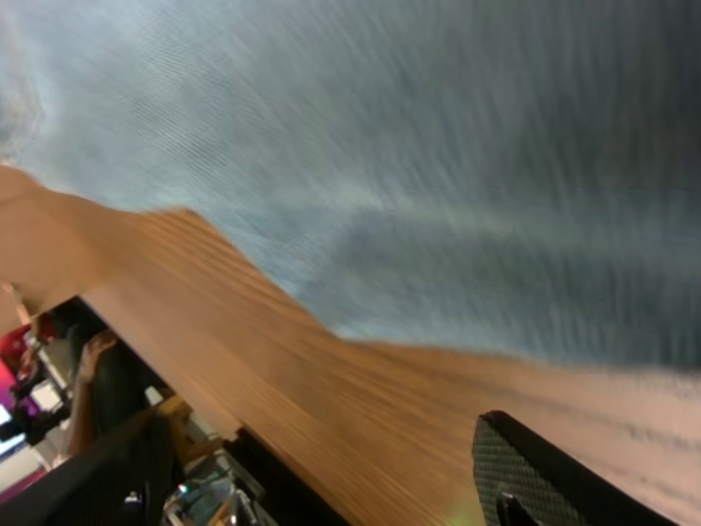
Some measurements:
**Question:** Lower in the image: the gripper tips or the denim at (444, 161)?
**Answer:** The gripper tips

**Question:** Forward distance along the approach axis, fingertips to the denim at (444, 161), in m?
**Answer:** 0.038m

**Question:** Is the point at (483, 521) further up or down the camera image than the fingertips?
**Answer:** Down

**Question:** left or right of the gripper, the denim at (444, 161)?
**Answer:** Right

